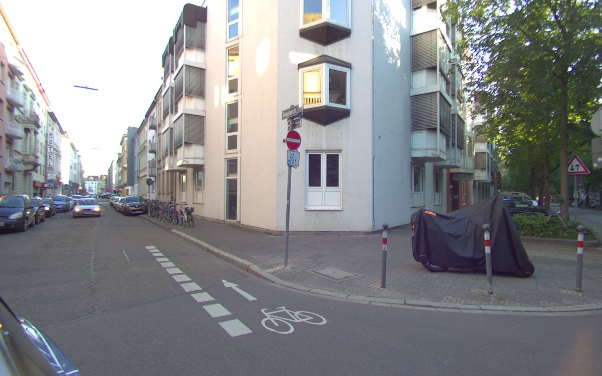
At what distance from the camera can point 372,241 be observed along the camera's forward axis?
9.72 metres

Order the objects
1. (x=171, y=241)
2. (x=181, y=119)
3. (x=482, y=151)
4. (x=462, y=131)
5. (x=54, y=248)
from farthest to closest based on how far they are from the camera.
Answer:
(x=482, y=151), (x=462, y=131), (x=181, y=119), (x=171, y=241), (x=54, y=248)

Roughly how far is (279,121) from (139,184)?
45.2 metres

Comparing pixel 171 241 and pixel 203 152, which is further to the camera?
pixel 203 152

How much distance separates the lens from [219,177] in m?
16.7

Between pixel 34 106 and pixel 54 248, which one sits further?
pixel 34 106

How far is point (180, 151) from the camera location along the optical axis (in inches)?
767

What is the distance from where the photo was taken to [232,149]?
19217 millimetres

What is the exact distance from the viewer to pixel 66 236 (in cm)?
1205

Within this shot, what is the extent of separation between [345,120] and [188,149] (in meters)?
11.3

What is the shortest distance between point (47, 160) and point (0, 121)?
24.7m

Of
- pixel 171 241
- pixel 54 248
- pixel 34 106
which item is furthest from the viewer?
pixel 34 106

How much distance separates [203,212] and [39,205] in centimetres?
939

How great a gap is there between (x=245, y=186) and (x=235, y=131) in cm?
503

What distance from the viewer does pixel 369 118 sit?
37.1 ft

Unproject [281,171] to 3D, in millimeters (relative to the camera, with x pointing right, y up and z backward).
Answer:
(-709, 574, -11315)

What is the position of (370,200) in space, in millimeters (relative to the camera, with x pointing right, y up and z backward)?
(2448, -441, -11289)

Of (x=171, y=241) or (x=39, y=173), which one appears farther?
(x=39, y=173)

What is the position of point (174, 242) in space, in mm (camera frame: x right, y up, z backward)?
(-4412, -1845, -10995)

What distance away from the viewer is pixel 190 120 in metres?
18.7

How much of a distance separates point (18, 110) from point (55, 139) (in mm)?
26674

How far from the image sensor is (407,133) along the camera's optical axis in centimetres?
1488

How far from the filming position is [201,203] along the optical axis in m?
19.7
